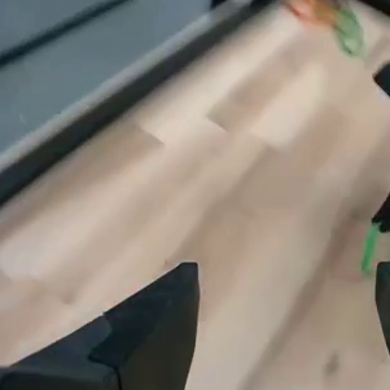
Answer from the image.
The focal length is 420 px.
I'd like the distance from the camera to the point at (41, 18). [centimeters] about 188.1 centimeters
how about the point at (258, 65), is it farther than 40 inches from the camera no
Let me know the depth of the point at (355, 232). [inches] about 14.3 inches
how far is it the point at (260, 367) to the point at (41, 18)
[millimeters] about 1934 millimeters
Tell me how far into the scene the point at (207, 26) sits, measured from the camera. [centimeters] about 49.8 centimeters
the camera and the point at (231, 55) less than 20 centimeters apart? no
